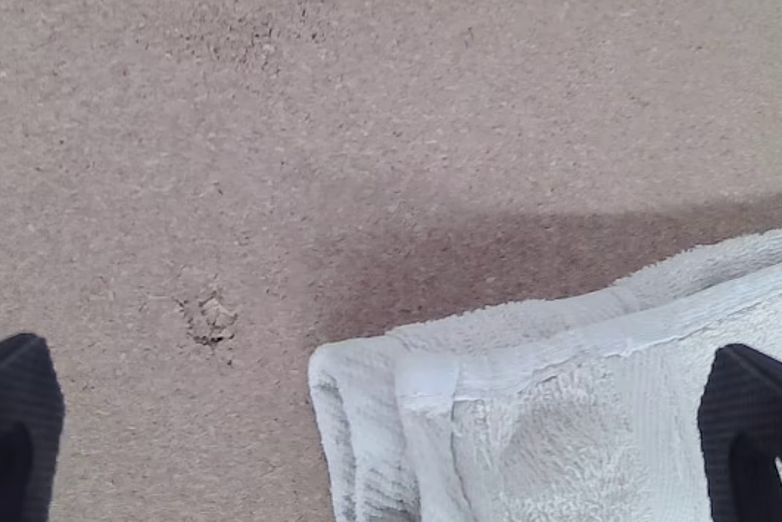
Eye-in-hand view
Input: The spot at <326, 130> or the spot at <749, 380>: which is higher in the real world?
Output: the spot at <749, 380>
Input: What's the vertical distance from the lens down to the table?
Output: approximately 19.9 centimeters
